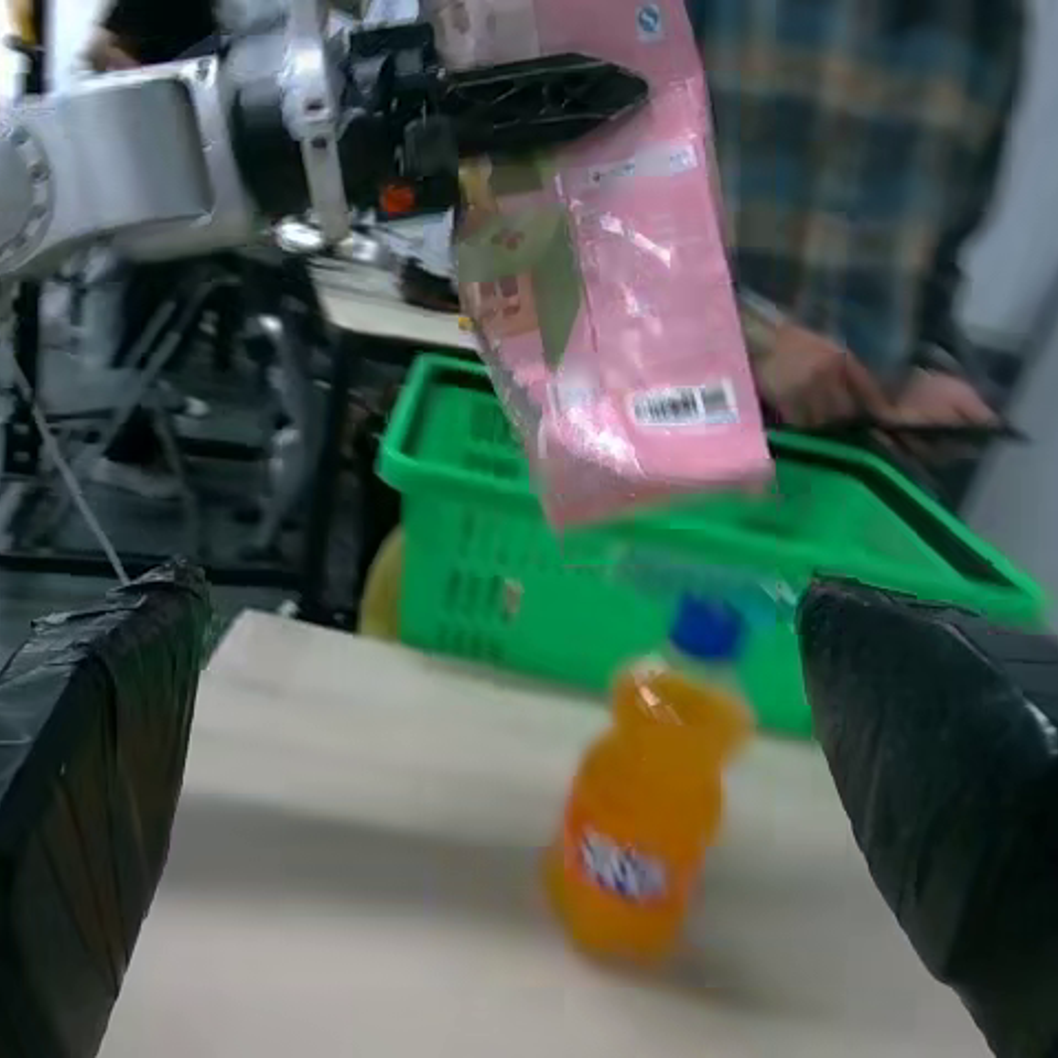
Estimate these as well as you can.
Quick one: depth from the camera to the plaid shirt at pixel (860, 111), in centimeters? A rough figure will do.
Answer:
approx. 84 cm
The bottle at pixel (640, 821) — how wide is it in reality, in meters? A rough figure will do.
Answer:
approx. 0.06 m
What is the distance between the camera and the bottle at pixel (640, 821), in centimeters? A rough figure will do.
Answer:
approx. 35 cm
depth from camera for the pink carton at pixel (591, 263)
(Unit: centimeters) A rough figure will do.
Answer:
approx. 31 cm
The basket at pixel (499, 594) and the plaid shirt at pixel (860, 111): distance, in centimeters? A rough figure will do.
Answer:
approx. 65 cm
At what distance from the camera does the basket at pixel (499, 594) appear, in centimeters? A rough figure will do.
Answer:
approx. 57 cm
